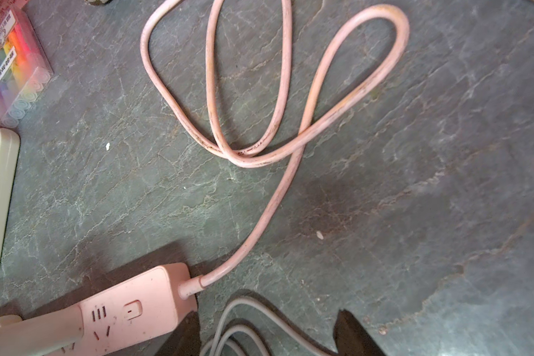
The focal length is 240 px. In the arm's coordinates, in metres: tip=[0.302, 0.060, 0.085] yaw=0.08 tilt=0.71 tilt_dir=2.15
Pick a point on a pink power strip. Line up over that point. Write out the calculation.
Pink power strip: pixel (138, 309)
Where the gripper would land: (308, 286)
Gap right in the image ≈ -0.122 m
Gap up in the image ≈ -0.020 m
Image right, in the arm's axes = (cos(yaw), sin(yaw)) = (cos(0.08), sin(0.08)) = (0.997, 0.080)
Image up, in the arm's axes = (-sin(yaw), cos(yaw)) = (-0.080, 0.997)
Move = gap right * image right + gap up * image up = -0.122 * (0.997, 0.080) + (-0.020) * (-0.080, 0.997) = (-0.120, -0.030) m
New position = tip + move = (0.302, 0.060) + (-0.120, -0.030) = (0.182, 0.030) m
Length of the move = sqrt((-0.120)^2 + (-0.030)^2) = 0.124 m
Lined up before the move (within 0.02 m)? 0.124 >= 0.02, so no
